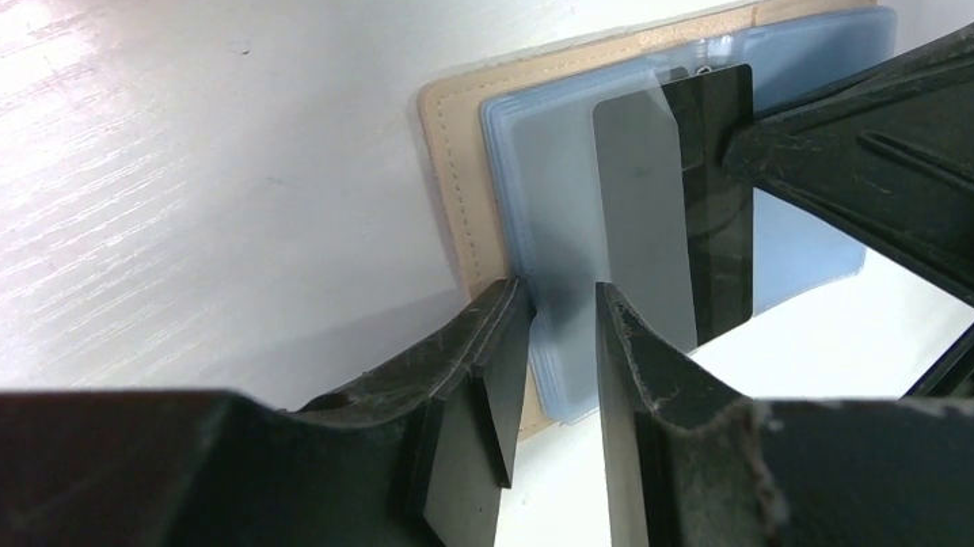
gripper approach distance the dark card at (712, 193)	3.6cm
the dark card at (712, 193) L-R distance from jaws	4.5cm right
